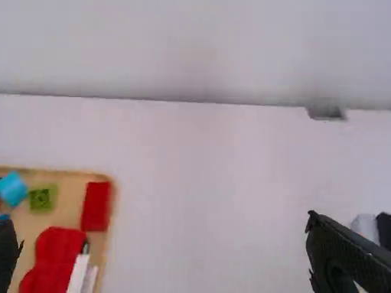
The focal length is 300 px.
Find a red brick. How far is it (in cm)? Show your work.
Pixel: (96, 206)
Edges: (94, 231), (99, 182)
Span in pixels = √((99 − 94)² + (231 − 182)²) = 49 px
Actual span ≈ 6.7 cm
Distance = focal length × actual span ÷ span in pixels = 300 × 6.7 ÷ 49 = 41.0 cm
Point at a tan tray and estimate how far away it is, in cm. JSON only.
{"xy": [54, 174], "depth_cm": 45.5}
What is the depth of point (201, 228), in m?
0.40
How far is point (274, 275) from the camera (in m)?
0.36
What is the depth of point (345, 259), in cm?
7.5
